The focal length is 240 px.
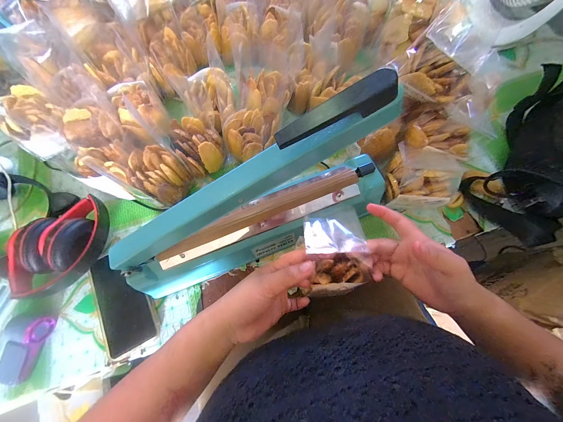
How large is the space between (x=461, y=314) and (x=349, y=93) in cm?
25.7

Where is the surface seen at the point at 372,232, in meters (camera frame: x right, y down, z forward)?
(0.137, 0.032, 0.359)

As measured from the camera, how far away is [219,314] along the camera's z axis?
0.755 ft

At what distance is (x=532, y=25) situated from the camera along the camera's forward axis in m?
0.426

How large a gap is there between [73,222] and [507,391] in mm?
546

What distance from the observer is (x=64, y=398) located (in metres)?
0.431

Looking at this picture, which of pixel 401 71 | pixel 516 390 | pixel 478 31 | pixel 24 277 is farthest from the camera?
pixel 478 31

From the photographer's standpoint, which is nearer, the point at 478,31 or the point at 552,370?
the point at 552,370

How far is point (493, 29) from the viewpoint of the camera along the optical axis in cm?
48.1

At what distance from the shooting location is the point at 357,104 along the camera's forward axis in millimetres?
209

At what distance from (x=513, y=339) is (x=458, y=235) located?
19.0 centimetres

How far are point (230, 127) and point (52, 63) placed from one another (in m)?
0.418

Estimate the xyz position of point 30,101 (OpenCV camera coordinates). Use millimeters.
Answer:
(-427, -187, 406)

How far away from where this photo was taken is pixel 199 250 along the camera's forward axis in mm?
335

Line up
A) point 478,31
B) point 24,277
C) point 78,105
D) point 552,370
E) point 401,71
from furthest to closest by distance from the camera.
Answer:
point 478,31
point 78,105
point 24,277
point 401,71
point 552,370

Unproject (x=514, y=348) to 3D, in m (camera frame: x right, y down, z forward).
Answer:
(0.235, 0.138, 0.240)

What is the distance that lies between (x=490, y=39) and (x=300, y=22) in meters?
0.392

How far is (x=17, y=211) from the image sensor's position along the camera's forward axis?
44.2 cm

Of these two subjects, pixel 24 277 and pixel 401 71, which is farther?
pixel 24 277

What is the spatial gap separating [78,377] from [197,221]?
1.074ft

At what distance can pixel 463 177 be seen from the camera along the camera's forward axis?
421 mm

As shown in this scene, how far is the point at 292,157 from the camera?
241 millimetres

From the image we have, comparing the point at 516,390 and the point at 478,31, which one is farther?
the point at 478,31
